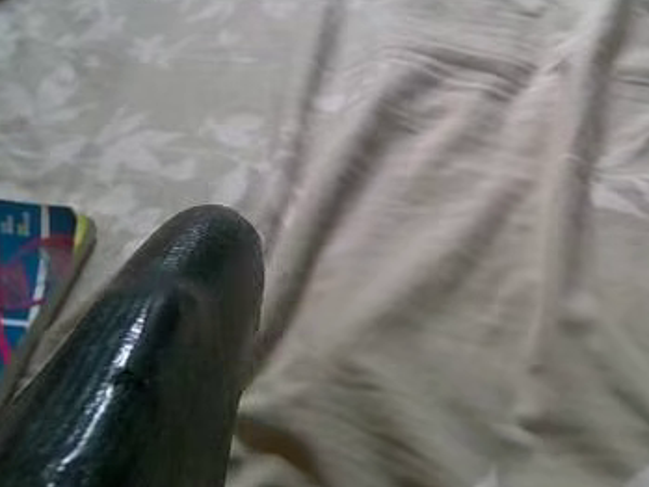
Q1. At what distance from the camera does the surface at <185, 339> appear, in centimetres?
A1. 7.4 cm.

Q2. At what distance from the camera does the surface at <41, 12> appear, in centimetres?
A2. 61.6 cm.

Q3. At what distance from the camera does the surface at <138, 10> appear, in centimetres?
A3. 60.6 cm.

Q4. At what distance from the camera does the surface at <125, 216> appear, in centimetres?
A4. 47.7 cm.

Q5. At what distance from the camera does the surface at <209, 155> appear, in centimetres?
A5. 50.1 cm.

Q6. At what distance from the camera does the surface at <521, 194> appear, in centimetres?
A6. 44.4 cm.

